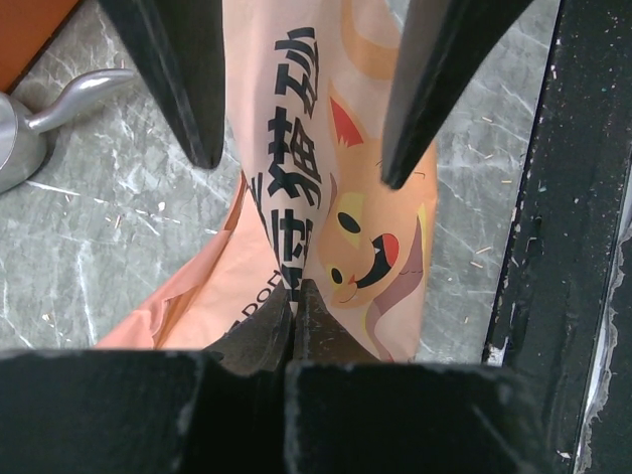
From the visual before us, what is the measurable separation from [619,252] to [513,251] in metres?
0.062

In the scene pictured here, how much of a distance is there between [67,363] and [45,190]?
14.34 inches

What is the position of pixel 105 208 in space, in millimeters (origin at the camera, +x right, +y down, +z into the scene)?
(-171, -23, 318)

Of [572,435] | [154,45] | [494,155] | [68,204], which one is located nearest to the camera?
[154,45]

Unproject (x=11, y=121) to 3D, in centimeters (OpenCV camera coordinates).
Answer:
(-23.4, -8.9, 30.1)

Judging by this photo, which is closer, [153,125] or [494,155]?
[494,155]

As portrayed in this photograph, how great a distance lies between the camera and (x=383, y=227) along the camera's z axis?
0.186 meters

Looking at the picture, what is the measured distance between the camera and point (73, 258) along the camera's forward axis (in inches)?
12.37

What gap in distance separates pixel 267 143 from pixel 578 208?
23.7cm

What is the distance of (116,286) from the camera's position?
304 mm

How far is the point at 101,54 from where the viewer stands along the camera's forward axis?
0.346m

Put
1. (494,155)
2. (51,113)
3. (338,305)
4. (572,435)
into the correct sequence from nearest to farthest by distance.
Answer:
(338,305), (572,435), (494,155), (51,113)

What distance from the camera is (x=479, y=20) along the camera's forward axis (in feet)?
0.187

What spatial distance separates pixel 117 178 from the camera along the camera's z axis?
1.053ft

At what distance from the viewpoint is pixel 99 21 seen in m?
0.353

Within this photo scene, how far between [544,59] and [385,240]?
210 mm

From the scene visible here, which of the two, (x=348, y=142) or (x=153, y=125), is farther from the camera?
(x=153, y=125)

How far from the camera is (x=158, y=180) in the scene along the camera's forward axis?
31.5 centimetres

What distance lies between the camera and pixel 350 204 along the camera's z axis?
0.173 metres

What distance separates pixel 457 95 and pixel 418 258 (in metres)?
0.141

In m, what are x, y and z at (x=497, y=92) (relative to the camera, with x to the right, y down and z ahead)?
(0.132, -0.105, 0.285)

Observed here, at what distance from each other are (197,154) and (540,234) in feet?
0.813
